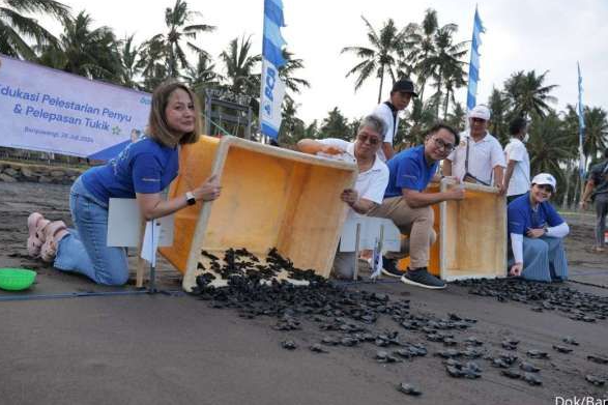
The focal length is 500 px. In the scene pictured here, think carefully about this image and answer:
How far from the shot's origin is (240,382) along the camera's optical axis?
1.93m

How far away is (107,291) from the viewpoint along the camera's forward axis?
10.4 ft

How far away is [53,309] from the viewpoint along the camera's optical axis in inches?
103

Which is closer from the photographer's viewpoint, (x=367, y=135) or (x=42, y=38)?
(x=367, y=135)

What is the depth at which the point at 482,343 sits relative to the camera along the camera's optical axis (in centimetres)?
283

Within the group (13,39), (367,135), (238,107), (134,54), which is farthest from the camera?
(134,54)

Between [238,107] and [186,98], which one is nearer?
[186,98]

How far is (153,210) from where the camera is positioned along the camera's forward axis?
9.85 ft

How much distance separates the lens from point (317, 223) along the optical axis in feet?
13.9

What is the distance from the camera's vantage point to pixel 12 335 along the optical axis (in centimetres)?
217

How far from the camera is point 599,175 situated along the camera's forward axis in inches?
367

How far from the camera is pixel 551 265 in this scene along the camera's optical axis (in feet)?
18.7

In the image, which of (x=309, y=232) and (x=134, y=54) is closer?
(x=309, y=232)

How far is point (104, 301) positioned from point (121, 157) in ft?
2.87

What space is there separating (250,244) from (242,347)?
2.15m

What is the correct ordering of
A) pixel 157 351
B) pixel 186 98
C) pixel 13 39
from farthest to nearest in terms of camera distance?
pixel 13 39 → pixel 186 98 → pixel 157 351

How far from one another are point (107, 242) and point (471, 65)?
760cm

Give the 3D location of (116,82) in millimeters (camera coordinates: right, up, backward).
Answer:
(-10345, 6636, -27891)

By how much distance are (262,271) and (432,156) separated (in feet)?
5.95

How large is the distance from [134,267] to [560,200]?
210 feet

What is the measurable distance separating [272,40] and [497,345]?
379cm

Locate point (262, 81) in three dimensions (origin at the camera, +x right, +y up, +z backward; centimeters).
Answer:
(-43, 125, -520)

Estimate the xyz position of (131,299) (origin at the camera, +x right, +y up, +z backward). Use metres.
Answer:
(-1.03, -0.58, -3.02)
